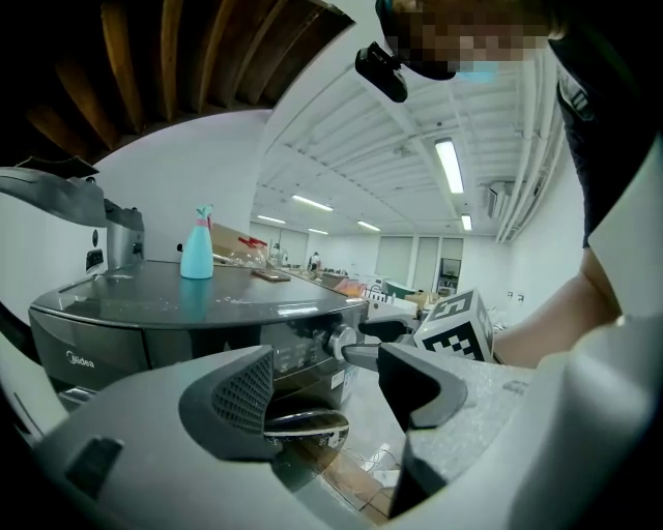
Depth reading at the point at (428, 268)? Round it. Write numbers in words.
Four hundred seventy-five centimetres.
Depth reading at the light blue spray bottle located at (195, 255)? Round it. Write numbers in words.
Thirty-one centimetres.
Depth reading at the dial located at (339, 341)? Round it. Write numbers in words.
Twenty-five centimetres.
Depth reading at the point at (307, 264)? Round it. Write numbers in words.
Six hundred thirteen centimetres.
Depth reading at the point at (296, 222)? Round it. Write numbers in words.
Five hundred eighty-two centimetres.
